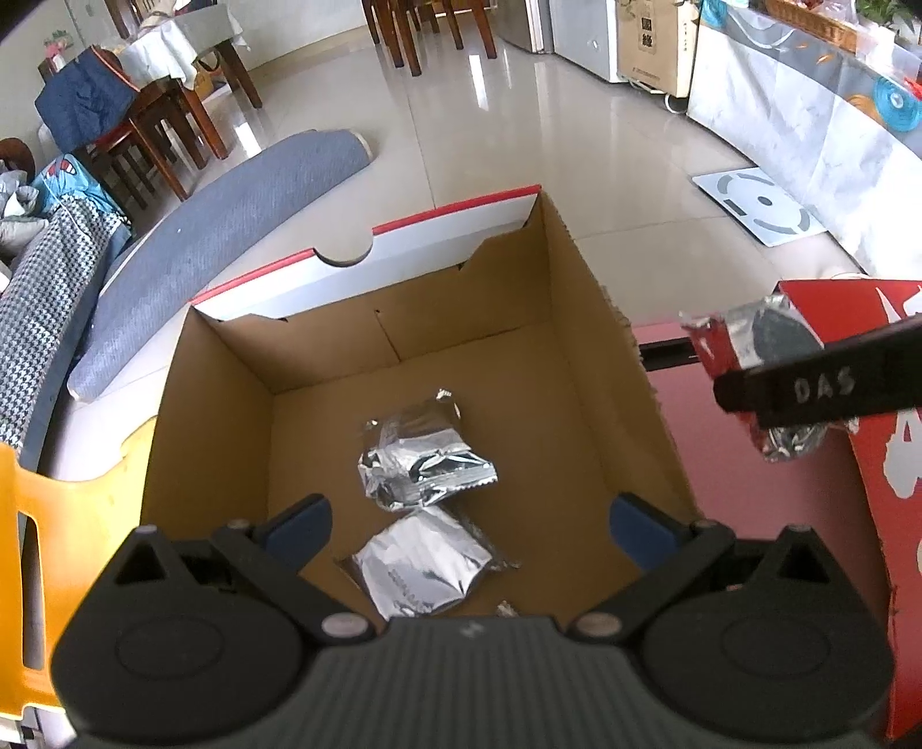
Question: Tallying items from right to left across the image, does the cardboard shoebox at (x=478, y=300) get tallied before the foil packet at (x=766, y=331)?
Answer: no

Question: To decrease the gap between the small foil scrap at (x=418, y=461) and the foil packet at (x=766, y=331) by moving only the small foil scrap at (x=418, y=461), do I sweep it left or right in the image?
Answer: right

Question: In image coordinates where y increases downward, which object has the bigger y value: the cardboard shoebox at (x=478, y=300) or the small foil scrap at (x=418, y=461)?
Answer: the small foil scrap

